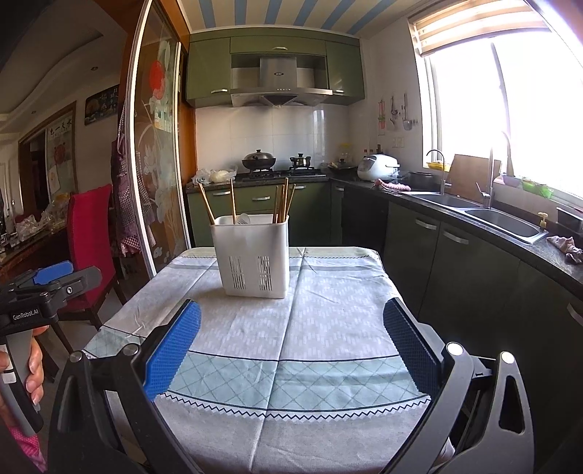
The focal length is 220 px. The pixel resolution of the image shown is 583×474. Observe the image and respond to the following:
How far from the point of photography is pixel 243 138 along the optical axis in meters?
2.160

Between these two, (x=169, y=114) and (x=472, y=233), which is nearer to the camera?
(x=472, y=233)

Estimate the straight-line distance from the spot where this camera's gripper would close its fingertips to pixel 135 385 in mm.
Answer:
96

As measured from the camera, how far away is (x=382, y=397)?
0.705 feet

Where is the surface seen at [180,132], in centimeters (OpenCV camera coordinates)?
(-93.8, -92.5, 160.3)

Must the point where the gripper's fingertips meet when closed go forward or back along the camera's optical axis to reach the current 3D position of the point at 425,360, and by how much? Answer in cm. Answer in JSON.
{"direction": "back", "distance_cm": 6.4}

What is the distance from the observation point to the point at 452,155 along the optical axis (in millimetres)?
1224

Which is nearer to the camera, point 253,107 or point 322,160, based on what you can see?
point 253,107

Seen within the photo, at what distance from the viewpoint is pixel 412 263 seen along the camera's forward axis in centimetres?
98.1

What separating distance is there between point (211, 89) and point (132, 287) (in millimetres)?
1983

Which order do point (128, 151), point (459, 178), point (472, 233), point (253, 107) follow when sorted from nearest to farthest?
point (472, 233), point (128, 151), point (459, 178), point (253, 107)

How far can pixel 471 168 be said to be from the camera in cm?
96.8

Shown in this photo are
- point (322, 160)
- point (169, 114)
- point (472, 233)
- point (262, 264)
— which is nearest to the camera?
point (262, 264)

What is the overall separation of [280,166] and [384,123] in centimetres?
117.1

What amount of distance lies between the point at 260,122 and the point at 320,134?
673mm

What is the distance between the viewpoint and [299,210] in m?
1.985

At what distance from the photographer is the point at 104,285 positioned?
961 mm

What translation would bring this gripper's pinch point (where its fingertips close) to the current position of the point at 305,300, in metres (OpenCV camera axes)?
(0.031, 0.080, 0.297)

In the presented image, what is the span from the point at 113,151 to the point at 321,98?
73.57 inches

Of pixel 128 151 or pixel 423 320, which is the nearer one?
pixel 128 151

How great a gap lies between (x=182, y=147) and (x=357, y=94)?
69.47 inches

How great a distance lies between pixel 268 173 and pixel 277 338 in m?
1.880

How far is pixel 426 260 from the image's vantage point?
87.1 cm

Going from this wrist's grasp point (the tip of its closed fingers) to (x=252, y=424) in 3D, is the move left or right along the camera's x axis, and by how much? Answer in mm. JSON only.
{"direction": "left", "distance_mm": 44}

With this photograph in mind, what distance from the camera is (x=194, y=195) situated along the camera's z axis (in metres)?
1.754

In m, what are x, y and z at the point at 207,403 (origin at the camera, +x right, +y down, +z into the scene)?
(-0.104, 0.207, 0.216)

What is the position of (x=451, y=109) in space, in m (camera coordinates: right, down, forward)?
(1.179, -0.956, 1.098)
